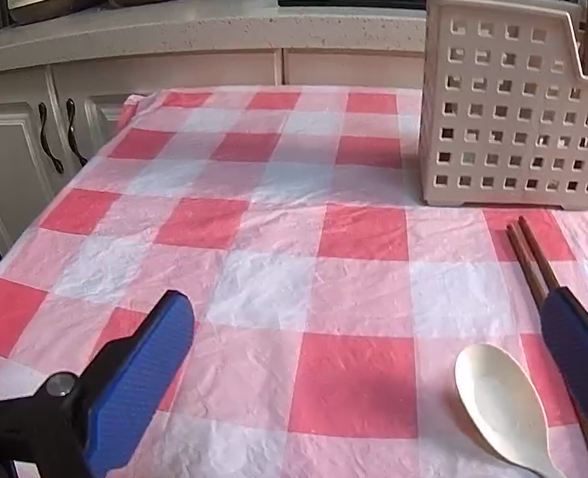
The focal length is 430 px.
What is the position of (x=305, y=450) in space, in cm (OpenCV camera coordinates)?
(0.2, 9.1, 16.8)

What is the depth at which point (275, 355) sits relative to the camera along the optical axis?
0.209 metres

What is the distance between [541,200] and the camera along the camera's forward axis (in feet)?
0.901

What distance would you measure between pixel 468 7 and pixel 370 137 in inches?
7.58

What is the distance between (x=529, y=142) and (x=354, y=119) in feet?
0.690

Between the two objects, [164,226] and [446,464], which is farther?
[164,226]

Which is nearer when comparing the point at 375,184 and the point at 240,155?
the point at 375,184

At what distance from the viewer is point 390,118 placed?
16.60 inches

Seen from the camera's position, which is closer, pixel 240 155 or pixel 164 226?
pixel 164 226

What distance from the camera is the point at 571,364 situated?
0.291ft

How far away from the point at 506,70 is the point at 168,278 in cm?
24.4

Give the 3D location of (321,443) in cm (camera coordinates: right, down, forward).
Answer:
(0.9, 8.9, 17.0)

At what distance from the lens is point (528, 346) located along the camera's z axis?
193mm

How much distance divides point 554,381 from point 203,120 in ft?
1.311

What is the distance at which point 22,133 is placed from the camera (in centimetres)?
64.0

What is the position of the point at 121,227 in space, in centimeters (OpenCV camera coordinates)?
(-12.9, -0.5, 29.9)

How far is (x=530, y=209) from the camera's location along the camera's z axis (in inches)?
11.10

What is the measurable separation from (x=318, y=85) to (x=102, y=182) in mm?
291

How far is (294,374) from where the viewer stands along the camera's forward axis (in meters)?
0.200

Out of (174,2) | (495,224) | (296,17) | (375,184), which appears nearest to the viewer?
(495,224)

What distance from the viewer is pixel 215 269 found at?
0.261 metres

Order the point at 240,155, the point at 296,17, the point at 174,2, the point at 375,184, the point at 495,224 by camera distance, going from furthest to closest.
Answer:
the point at 174,2 → the point at 296,17 → the point at 240,155 → the point at 375,184 → the point at 495,224

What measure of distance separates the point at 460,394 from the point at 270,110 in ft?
1.208
